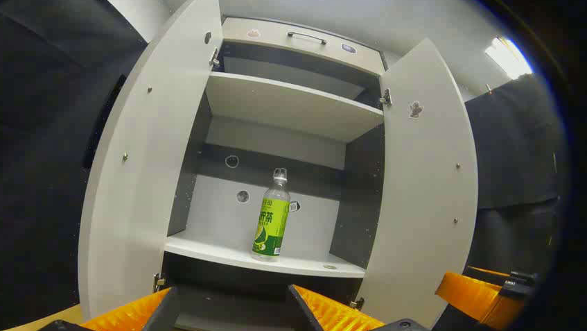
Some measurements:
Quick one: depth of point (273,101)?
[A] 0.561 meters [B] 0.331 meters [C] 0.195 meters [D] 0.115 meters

A

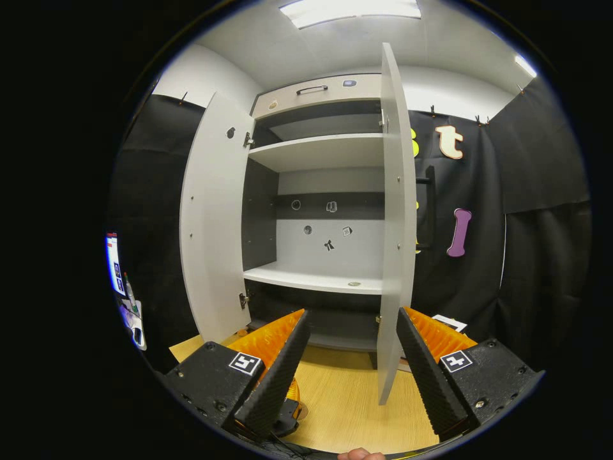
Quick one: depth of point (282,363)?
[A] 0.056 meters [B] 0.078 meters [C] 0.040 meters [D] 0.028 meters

B

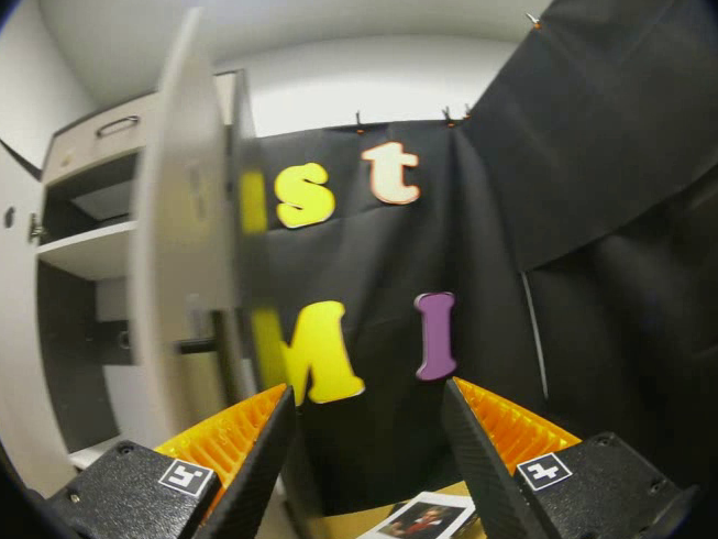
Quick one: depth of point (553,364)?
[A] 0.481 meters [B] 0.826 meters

B

